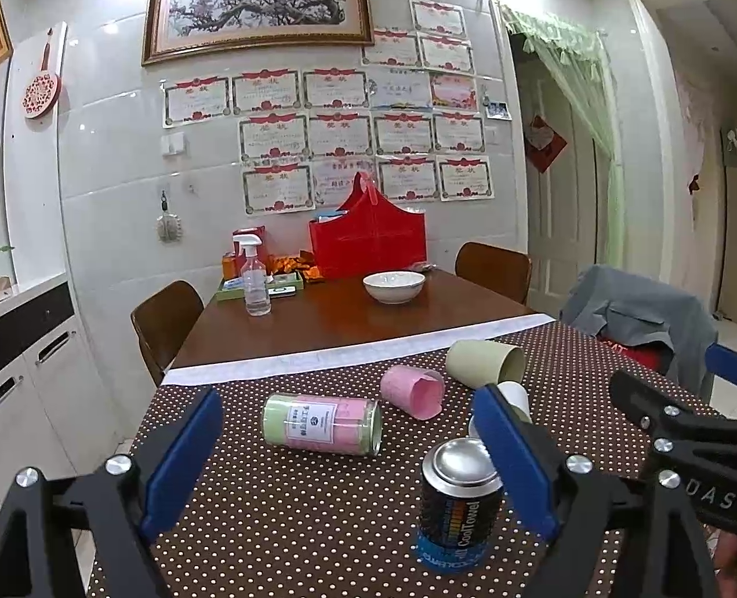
range to pixel (120, 227): 116.7 cm
sensor-to-pixel (399, 384) distance: 45.8 cm
pixel (400, 86) to pixel (343, 595) depth separation: 111.5 cm
sensor-to-pixel (261, 36) distance: 110.9 cm
pixel (591, 438) camera distance: 36.2 cm
pixel (230, 7) z-depth: 102.8 cm
distance from pixel (120, 227) to pixel (400, 86): 130.7 cm
